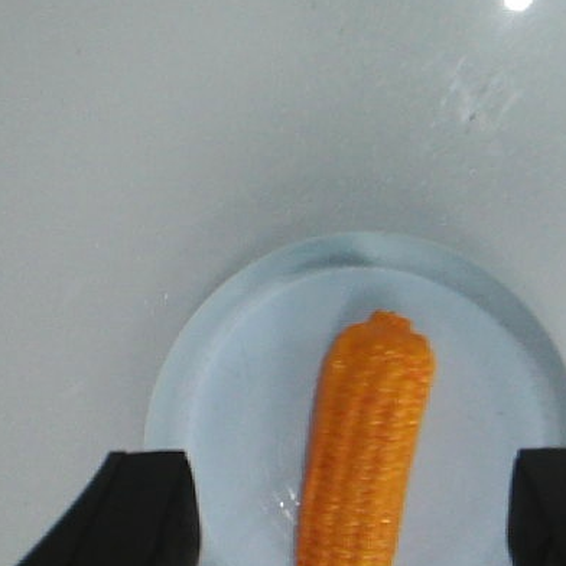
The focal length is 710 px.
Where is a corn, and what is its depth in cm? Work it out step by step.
Location: (377, 368)
Opposite edges: (305, 473), (405, 495)
Apparent span = sqrt((405 - 305)**2 + (495 - 473)**2) = 102 px
Physical span ~ 4.0 cm
Distance = focal length * physical span / apparent span = 710 * 4.0 / 102 = 27.8 cm
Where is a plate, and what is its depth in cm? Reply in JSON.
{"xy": [233, 394], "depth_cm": 31.5}
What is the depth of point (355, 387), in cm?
27.0
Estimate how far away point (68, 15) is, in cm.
33.2
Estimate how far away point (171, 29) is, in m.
0.328
